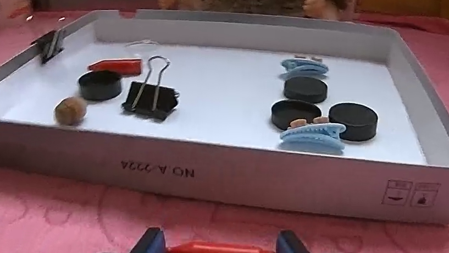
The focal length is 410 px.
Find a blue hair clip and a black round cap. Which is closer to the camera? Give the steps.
Blue hair clip: pixel (295, 66), depth: about 32.5 cm
Black round cap: pixel (97, 86), depth: about 28.9 cm
Depths: 28.9 < 32.5
Answer: black round cap
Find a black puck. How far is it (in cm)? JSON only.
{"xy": [360, 121], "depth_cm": 25.0}
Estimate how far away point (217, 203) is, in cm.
20.1
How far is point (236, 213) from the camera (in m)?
0.197
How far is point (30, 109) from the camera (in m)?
0.278
